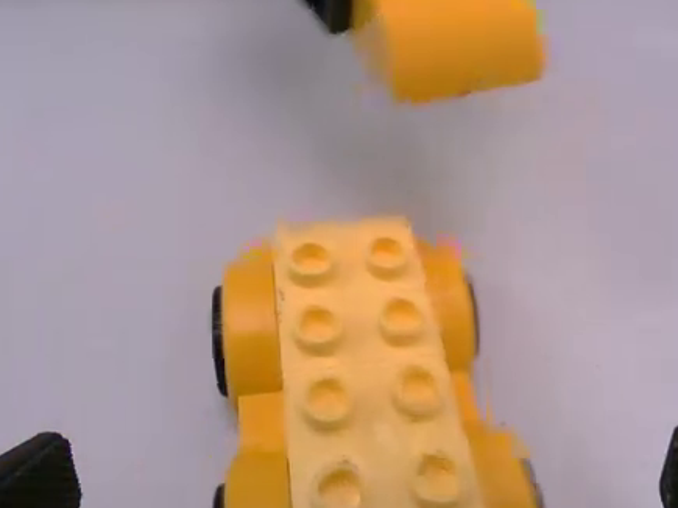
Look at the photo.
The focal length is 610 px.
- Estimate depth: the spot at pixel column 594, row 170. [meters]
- 0.21 m
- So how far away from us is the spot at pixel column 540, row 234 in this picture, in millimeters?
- 192 mm
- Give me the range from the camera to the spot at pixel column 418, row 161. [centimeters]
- 21 cm
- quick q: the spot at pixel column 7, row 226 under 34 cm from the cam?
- Yep
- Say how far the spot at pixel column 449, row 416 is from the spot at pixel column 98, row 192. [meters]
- 0.14 m
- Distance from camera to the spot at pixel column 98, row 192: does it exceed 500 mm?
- Nope
